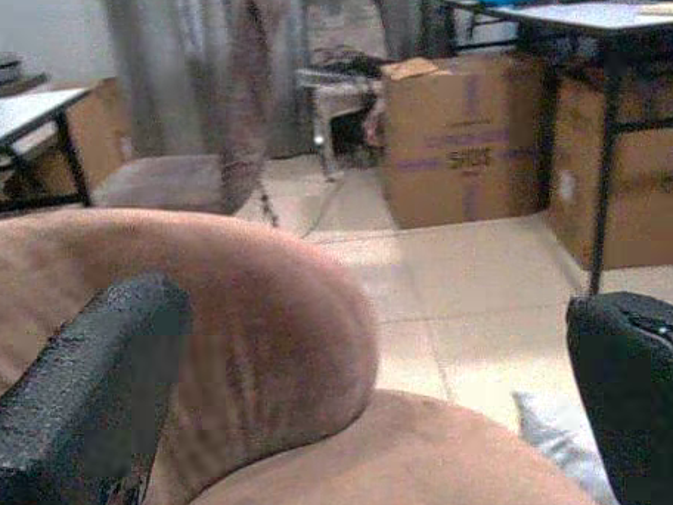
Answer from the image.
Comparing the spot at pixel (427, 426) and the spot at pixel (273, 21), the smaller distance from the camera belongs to the spot at pixel (427, 426).
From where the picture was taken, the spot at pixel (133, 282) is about 93 mm away.
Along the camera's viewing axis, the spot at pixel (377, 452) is 679 mm out.
